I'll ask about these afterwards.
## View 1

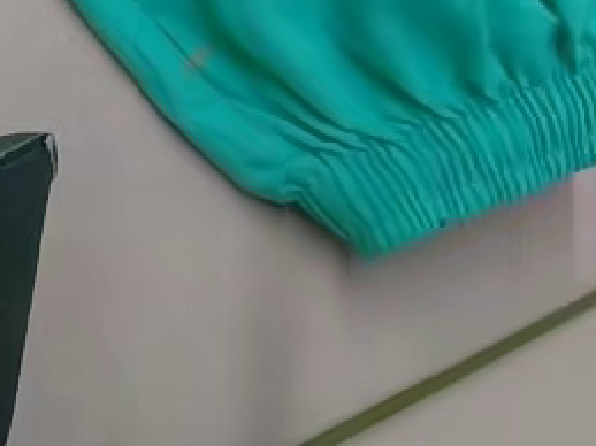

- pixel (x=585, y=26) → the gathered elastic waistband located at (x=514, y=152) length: 3.9 cm.
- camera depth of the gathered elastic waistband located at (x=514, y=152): 22.2 cm.
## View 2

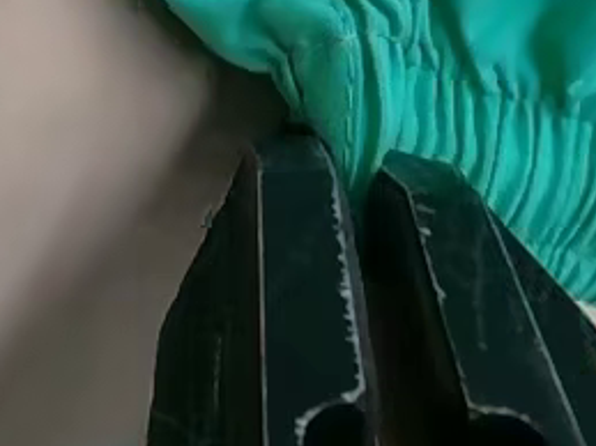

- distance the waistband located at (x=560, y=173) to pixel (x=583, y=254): 1.2 cm.
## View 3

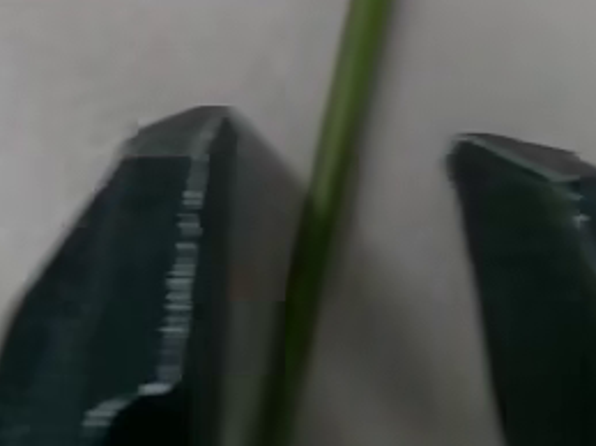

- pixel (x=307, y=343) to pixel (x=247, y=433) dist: 1.1 cm.
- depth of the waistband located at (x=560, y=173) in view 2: 10.9 cm.
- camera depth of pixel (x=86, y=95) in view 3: 10.4 cm.
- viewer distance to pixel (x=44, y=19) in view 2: 8.9 cm.
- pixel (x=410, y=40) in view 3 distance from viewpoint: 10.4 cm.
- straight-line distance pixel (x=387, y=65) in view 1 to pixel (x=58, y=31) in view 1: 7.6 cm.
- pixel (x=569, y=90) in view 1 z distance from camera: 22.7 cm.
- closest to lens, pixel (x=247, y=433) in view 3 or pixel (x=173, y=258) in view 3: Pixel (x=173, y=258) in view 3.
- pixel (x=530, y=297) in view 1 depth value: 25.9 cm.
